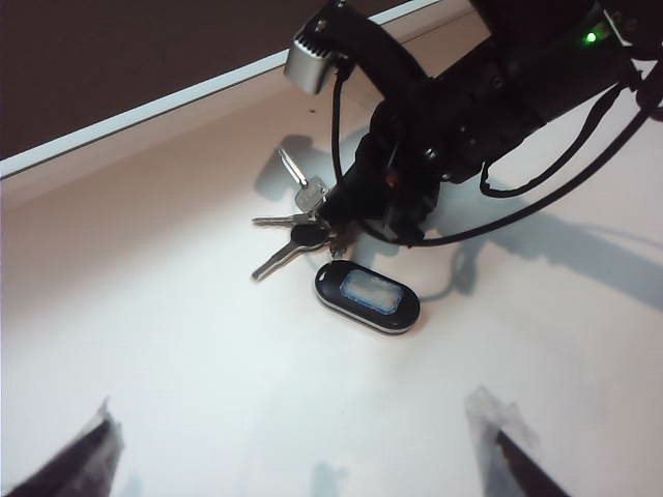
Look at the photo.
**Give the depth of pixel column 437, row 393 relative to the camera.
A: 0.861 metres B: 0.268 metres C: 0.396 metres D: 0.584 metres**
B

**Estimate the real-world distance between pixel column 437, row 393 and pixel column 104, row 198.
A: 0.578 metres B: 0.270 metres**
B

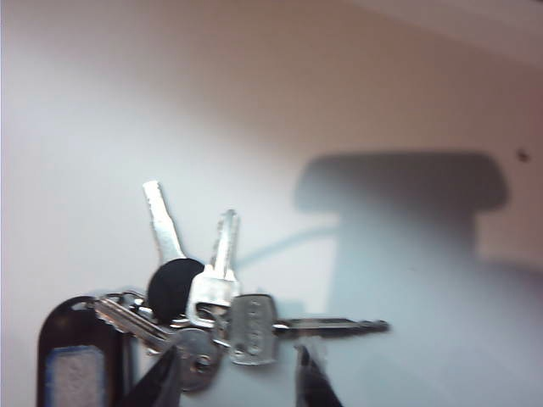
**Give the depth of pixel column 456, row 186 relative to the camera.
A: 0.432 metres B: 0.168 metres C: 0.269 metres D: 0.693 metres**
B

**Estimate the real-world distance between pixel column 456, row 186 and pixel column 97, row 386.
A: 0.326 metres B: 0.168 metres**
B

